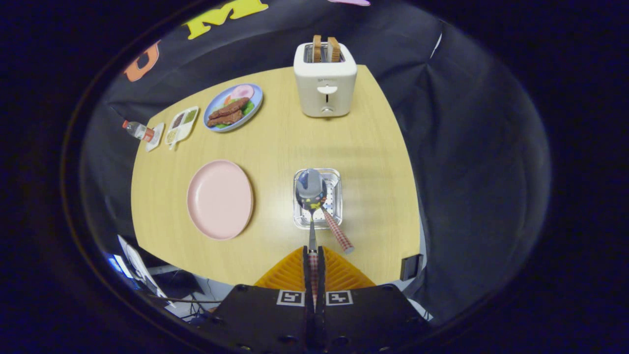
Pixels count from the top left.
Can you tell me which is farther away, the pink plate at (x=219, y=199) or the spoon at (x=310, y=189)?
Looks like the pink plate.
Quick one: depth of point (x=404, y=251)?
Close to 30.2 centimetres.
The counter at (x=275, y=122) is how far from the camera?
Its depth is about 38.0 centimetres.
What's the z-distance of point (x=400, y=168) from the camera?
The camera is 35.3 centimetres from point (x=400, y=168).
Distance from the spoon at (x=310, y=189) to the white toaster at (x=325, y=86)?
~23.2 centimetres
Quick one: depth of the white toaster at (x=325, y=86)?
Looks like 25.1 centimetres.
